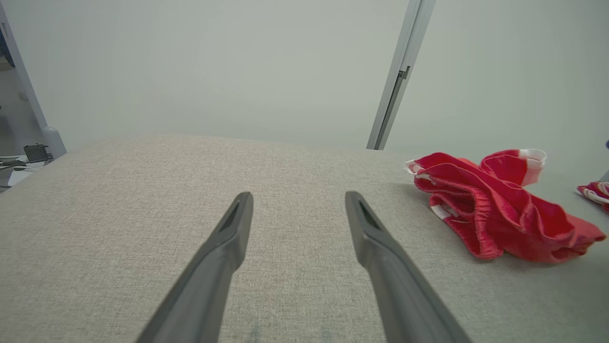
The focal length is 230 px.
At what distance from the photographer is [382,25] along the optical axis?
597 mm

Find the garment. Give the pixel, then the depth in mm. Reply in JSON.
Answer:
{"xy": [488, 206], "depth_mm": 217}

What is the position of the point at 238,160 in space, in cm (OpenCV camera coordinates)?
(-9.6, -0.7, 34.9)

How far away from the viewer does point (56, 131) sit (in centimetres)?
66.7

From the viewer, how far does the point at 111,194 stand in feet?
0.841

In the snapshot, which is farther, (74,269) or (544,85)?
(544,85)

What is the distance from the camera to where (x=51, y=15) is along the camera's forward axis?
52.9 cm

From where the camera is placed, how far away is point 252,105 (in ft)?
2.214

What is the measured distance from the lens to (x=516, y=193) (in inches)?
8.19

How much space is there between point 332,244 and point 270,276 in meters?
0.066

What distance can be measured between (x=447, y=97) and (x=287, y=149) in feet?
1.880

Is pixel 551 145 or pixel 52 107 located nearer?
pixel 52 107

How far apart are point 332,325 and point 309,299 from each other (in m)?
0.024

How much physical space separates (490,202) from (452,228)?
0.182ft

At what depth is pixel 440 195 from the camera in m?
0.273

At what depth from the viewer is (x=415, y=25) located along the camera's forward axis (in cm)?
60.6

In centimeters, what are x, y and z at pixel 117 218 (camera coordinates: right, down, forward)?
(-18.2, 5.2, 22.5)

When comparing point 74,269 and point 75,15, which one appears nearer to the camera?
point 74,269
